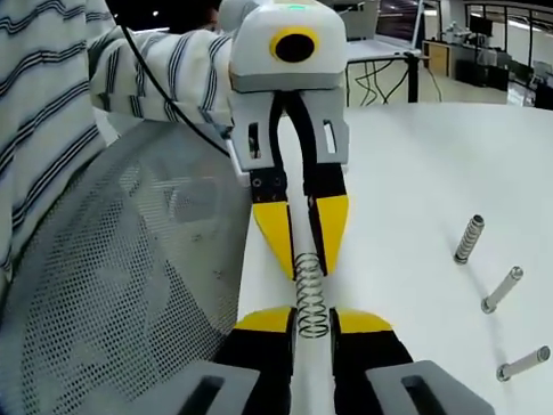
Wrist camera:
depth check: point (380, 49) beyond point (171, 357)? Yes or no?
Yes.
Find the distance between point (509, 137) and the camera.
32.8cm.
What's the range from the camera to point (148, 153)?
25.9cm.
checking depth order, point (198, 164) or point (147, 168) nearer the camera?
Point (147, 168).
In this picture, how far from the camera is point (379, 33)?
59.6cm.
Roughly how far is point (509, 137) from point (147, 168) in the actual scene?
67.6cm.
